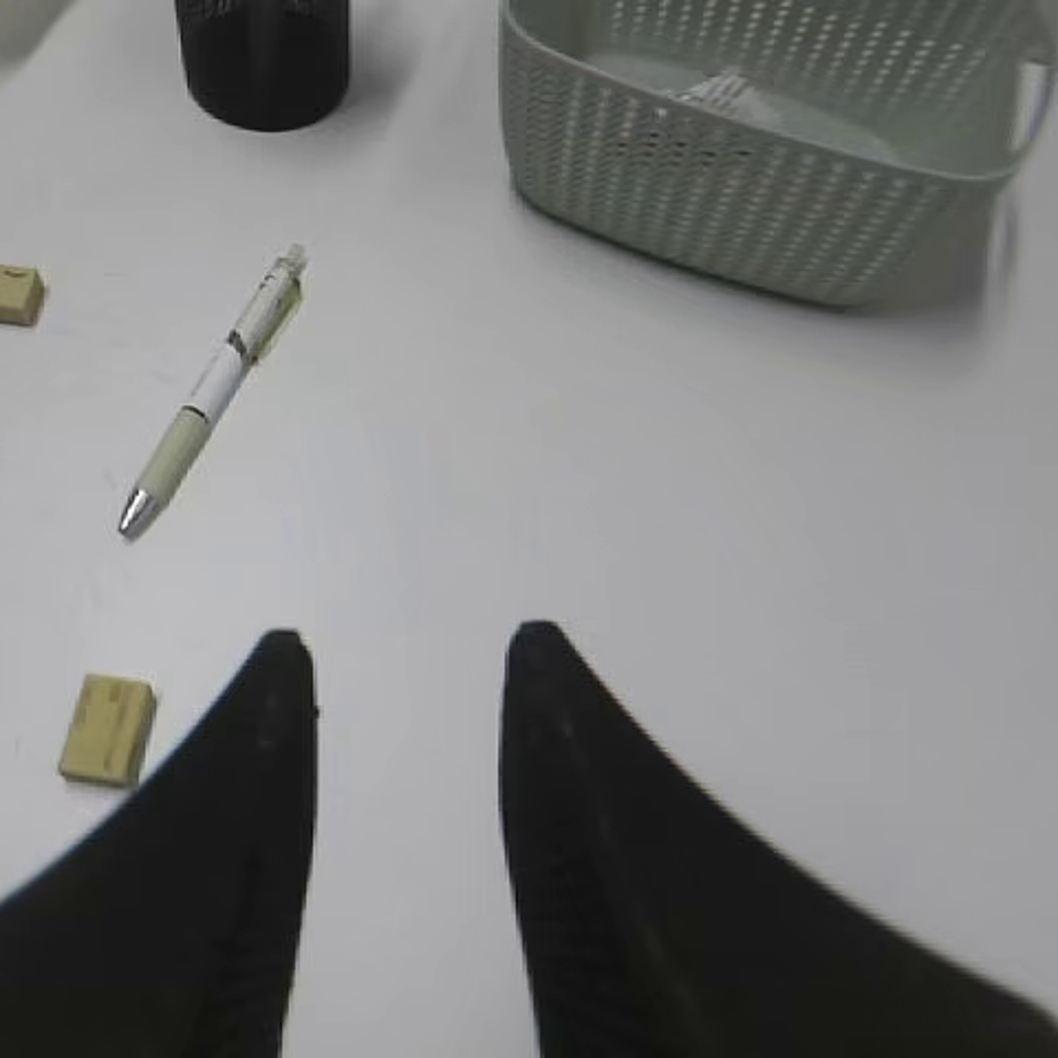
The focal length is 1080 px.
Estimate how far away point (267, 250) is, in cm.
43.8
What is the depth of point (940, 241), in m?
0.40
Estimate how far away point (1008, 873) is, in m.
0.34
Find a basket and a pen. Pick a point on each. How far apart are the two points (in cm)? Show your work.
Basket: pixel (750, 155), depth ≈ 38.4 cm
Pen: pixel (210, 393), depth ≈ 39.4 cm
Difference in the image plane ≈ 21.0 cm
Depth difference = 39.4 - 38.4 = 1.0 cm
Straight-line distance = √(difference in the image plane² + depth difference²) = √(21.0² + 1.0²) = 21.0 cm
